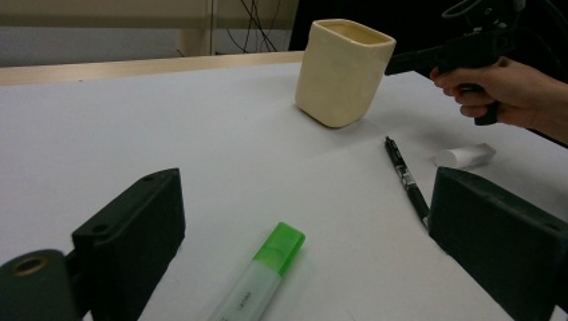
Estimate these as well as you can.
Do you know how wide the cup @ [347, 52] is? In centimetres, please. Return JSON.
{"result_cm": 9.8}

